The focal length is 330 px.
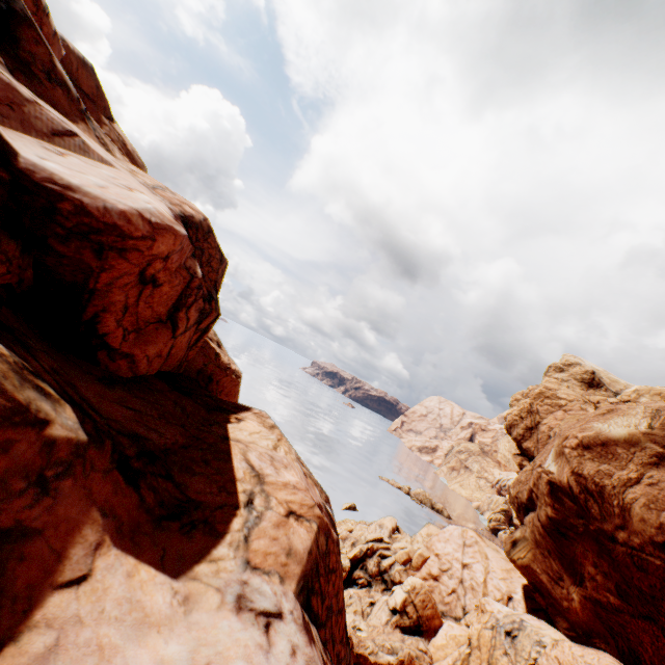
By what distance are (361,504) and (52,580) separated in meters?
57.9

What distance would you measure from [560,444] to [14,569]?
2540 centimetres

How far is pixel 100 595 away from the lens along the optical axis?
5.88m

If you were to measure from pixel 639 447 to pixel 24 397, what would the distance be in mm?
25815

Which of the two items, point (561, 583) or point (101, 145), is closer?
point (101, 145)

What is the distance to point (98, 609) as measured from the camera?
18.7 ft

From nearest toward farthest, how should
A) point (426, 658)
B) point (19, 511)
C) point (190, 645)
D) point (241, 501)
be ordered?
1. point (19, 511)
2. point (190, 645)
3. point (241, 501)
4. point (426, 658)

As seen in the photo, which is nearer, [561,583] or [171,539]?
[171,539]

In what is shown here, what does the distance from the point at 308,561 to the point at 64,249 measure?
11.0m

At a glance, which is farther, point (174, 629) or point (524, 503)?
point (524, 503)

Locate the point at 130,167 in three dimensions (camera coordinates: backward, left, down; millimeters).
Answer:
(-16156, 9820, -8002)

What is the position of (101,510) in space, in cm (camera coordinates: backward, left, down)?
(-688, 478, 368)

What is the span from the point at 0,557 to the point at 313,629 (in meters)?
7.10

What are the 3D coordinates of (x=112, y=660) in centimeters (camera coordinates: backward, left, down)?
(-527, 348, 519)

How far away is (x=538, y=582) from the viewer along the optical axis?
22562mm

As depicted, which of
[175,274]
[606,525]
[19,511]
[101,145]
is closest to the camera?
[19,511]

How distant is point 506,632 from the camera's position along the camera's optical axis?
2250cm

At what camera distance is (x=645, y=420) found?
719 inches

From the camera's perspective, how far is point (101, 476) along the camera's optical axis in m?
7.26

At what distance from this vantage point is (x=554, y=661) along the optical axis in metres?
19.2

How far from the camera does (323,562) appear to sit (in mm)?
10242

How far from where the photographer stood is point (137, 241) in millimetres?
9695

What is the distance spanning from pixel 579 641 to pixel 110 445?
28748 millimetres
